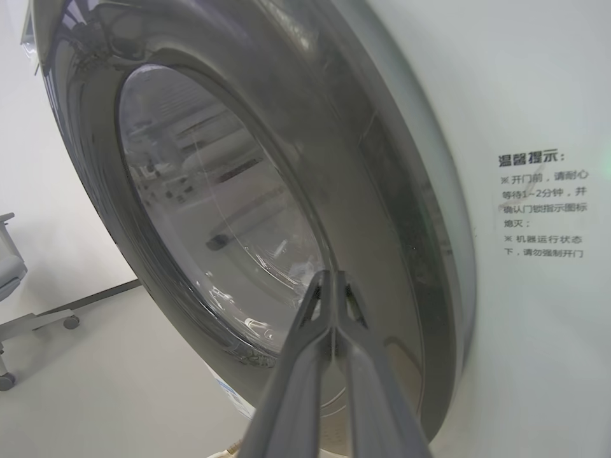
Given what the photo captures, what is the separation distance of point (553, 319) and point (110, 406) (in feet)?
3.209

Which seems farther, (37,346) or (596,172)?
(37,346)

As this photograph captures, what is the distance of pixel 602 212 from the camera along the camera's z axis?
0.086 m

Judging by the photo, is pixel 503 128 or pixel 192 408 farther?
pixel 192 408

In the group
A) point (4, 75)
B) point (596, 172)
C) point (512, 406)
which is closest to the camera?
point (596, 172)

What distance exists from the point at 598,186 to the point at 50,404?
1237mm

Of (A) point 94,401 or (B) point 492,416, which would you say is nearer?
(B) point 492,416

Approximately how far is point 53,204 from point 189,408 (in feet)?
3.761

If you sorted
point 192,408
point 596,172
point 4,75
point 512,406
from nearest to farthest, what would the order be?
point 596,172, point 512,406, point 192,408, point 4,75

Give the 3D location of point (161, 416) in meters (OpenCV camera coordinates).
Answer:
(-0.315, 0.414, 0.701)

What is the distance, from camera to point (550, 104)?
82mm

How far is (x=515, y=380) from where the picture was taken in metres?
0.131

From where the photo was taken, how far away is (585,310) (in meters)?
0.105

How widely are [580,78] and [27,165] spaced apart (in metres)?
1.706

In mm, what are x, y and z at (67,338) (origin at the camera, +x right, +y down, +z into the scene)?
(-922, 423, 1245)

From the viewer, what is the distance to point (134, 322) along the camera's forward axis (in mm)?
1166

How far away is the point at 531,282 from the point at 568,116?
6.1 cm

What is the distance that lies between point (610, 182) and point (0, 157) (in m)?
1.761

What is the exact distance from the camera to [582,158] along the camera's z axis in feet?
0.269

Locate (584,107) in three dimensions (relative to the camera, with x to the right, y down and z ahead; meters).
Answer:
(0.075, -0.033, 0.077)

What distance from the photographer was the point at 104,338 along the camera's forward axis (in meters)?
1.145

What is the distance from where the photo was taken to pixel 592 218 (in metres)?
0.089

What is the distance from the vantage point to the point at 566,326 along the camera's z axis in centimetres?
11.0
